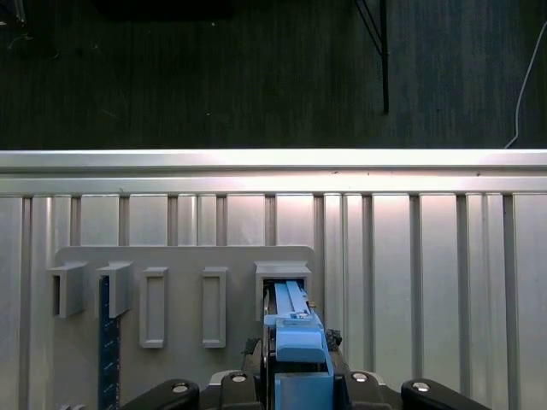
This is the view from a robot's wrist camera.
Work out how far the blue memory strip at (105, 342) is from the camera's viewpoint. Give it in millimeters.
I'd say 242 millimeters.
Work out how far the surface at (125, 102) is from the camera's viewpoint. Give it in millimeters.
I'd say 1072 millimeters.
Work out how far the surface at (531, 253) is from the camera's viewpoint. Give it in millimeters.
I'd say 280 millimeters.
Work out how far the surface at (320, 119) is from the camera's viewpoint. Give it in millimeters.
I'd say 1092 millimeters.
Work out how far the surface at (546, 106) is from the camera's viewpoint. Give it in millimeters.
I'd say 1137 millimeters.
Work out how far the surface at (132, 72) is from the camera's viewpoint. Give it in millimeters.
I'd say 1076 millimeters.
